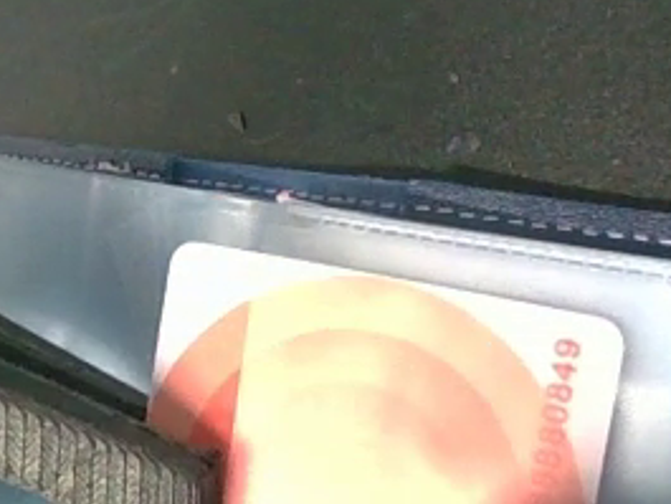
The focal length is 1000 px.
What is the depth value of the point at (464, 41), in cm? approximately 12.0 centimetres
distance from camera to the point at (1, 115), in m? approximately 0.183 metres
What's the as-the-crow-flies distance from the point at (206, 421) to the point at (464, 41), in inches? approximately 2.2 inches
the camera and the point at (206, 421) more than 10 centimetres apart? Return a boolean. true
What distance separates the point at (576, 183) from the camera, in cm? approximately 10.8 centimetres
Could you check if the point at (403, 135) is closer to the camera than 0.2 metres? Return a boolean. true
